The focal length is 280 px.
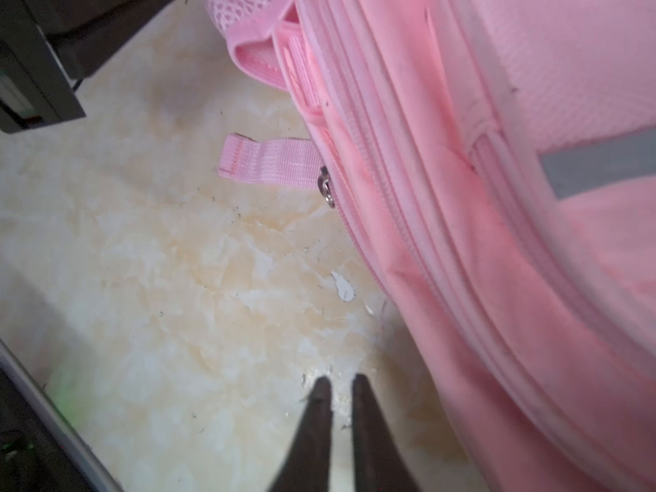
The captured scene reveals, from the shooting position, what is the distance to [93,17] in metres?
0.096

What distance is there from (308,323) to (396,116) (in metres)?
0.099

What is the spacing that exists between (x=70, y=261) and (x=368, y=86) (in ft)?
0.826

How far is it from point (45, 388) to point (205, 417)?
13.9cm

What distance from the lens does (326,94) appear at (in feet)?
0.379

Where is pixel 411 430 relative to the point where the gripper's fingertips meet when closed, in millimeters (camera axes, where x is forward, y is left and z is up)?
(22, -33, -23)

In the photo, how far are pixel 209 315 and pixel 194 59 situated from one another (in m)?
0.180

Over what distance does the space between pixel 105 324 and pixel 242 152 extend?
144 millimetres

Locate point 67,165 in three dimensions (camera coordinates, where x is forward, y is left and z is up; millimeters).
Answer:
(241, 223, 65)

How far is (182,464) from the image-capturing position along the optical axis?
0.152m

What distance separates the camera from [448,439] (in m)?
0.112

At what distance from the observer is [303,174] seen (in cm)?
15.9

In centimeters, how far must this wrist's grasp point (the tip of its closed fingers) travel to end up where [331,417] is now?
0.7

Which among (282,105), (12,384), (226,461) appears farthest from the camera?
(12,384)

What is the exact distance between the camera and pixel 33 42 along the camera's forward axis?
0.089 metres

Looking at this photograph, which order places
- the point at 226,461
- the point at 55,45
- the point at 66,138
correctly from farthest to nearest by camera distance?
the point at 66,138, the point at 226,461, the point at 55,45

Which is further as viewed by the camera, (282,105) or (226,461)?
(282,105)

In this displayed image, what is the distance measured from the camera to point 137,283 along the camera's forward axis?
188 mm

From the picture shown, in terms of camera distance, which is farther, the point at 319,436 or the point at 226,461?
the point at 226,461

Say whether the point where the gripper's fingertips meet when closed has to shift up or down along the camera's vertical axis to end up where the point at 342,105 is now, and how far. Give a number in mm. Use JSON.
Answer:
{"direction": "up", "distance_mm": 98}

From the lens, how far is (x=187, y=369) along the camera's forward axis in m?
0.163

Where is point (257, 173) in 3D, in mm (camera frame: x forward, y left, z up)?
(171, 43, 42)

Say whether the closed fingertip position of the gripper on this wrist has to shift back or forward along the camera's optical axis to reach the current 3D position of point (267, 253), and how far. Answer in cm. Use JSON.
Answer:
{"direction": "forward", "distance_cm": 6.3}

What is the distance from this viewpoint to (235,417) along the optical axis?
0.481ft

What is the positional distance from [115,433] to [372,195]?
0.662ft

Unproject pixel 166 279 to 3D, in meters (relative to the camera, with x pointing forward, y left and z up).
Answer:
(0.180, 0.104, -0.020)

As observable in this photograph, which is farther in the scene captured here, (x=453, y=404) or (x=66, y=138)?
(x=66, y=138)
